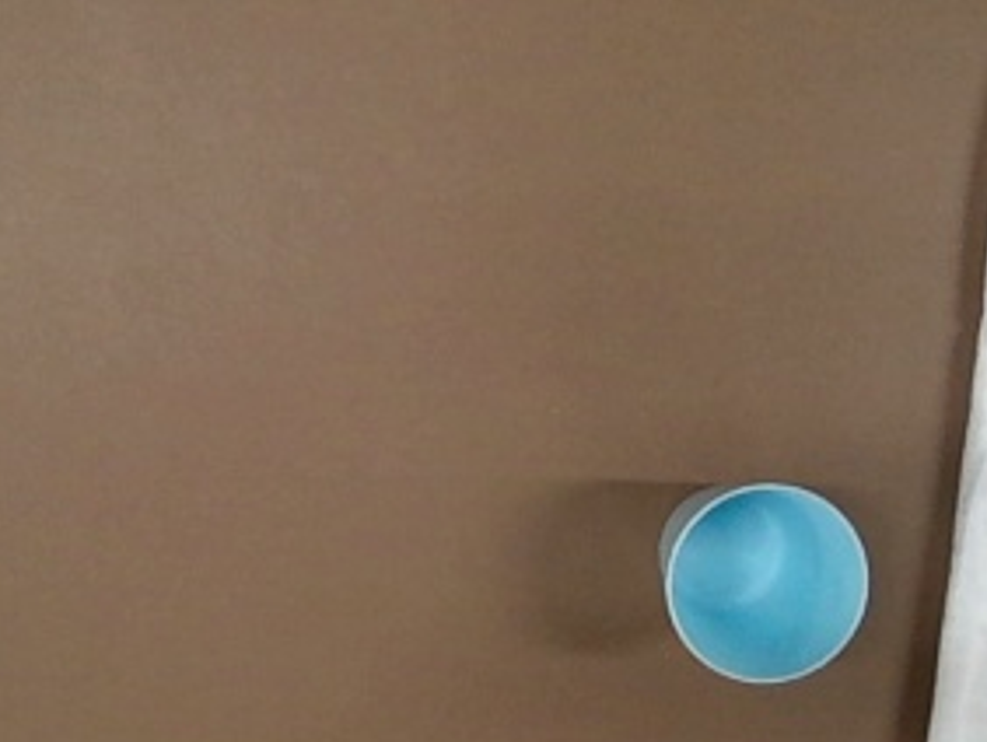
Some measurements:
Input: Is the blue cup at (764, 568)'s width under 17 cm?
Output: yes
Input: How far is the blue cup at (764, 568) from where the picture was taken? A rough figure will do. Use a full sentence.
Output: In camera coordinates, the blue cup at (764, 568) has a depth of 57 cm.
